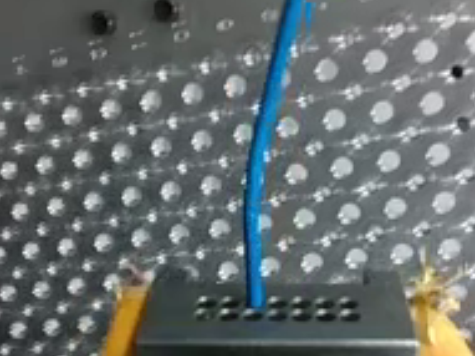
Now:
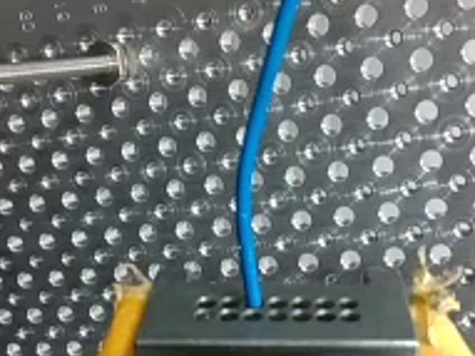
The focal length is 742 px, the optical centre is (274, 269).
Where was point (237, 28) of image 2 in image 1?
[7, 116]
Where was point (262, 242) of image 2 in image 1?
[46, 307]
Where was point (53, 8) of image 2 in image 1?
out of view
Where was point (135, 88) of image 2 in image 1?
out of view
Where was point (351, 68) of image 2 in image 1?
[107, 152]
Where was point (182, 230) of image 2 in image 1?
out of view
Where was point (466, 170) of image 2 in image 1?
[210, 241]
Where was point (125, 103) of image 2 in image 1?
out of view
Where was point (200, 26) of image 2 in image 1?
out of view
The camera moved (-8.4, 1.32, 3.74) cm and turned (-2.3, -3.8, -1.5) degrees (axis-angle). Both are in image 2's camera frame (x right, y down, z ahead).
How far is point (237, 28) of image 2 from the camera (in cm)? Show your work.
Match in image 1: (7, 116)
Lens distortion: small
With the camera's turn undone = (7, 116) rotated by (2.3, 3.8, 1.5) degrees = (64, 82)
Disparity in x = 64 - 237 = -173 px
Pixels from centre = 64 - 274 = -210 px
Depth = (focal length × move right - pixels from centre × move ahead) / disparity = (742 × (-8.4) - (-210) × 3.74) / (-173) = (-6232.8 - (-785.4)) / (-173) = -5447.4 / (-173) = 31.5 cm
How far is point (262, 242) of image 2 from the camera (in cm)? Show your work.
Match in image 1: (46, 307)
Lens distortion: small
With the camera's turn undone = (46, 307) rotated by (2.3, 3.8, 1.5) degrees = (99, 272)
Disparity in x = 99 - 262 = -163 px
Pixels from centre = 99 - 274 = -175 px
Depth = (focal length × move right - pixels from centre × move ahead) / disparity = (742 × (-8.4) - (-175) × 3.74) / (-163) = (-6232.8 - (-654.5)) / (-163) = -5578.3 / (-163) = 34.2 cm
